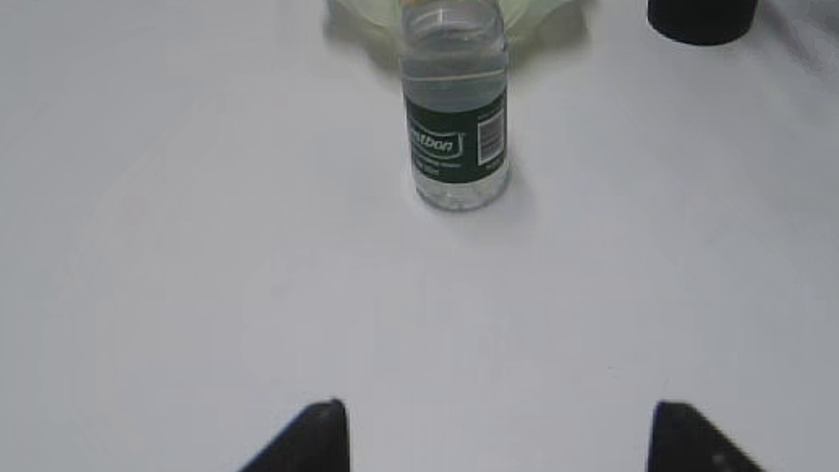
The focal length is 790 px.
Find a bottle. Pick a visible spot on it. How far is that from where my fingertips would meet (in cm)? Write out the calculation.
Where the fingertips would meet: at (492, 457), depth ≈ 12.0 cm
Bottle: at (454, 34), depth ≈ 39.5 cm
Ahead = object depth - fingertip depth = 39.5 - 12.0 = 27.5 cm
Right of the fingertips ≈ -1.4 cm
Down from the fingertips ≈ -13.7 cm
Distance = sqrt(ahead^2 + right^2 + down^2) = sqrt(27.5^2 + (-1.4)^2 + (-13.7)^2) = 30.8 cm
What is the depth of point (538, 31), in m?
0.600
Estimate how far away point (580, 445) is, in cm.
37.7
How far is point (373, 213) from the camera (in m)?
0.478
